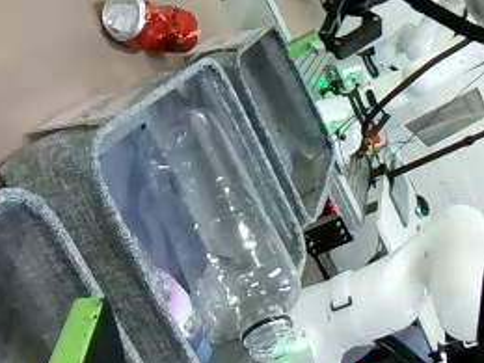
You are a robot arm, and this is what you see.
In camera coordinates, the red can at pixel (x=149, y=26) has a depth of 26.7 in.
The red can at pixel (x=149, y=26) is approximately 1.9 in in width.
